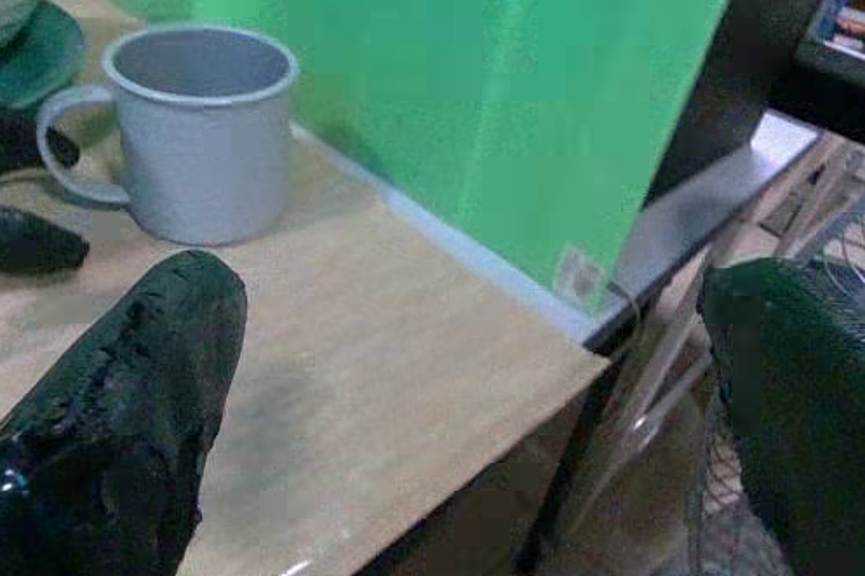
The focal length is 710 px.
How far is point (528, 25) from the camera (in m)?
0.30
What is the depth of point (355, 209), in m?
0.37
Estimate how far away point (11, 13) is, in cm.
35.9
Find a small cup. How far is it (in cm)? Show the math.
Pixel: (201, 195)
Edges: (37, 121), (290, 142)
Size in pixels = sqrt((290 - 37)^2 + (142 - 121)^2) = 254 px
Actual size ≈ 10.8 cm
Distance from the camera = focal length * actual size / size in pixels = 710 * 10.8 / 254 = 30.2 cm
